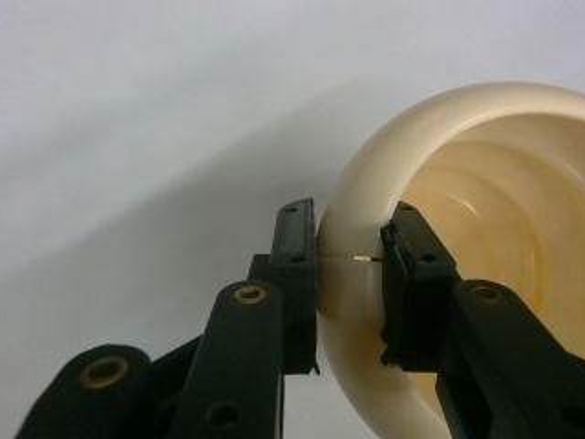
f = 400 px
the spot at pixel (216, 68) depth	23 cm
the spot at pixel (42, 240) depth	20 cm
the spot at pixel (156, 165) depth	22 cm
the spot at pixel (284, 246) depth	9 cm
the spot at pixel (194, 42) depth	23 cm
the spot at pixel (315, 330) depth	8 cm
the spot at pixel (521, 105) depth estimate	10 cm
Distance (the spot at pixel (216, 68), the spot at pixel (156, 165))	7 cm
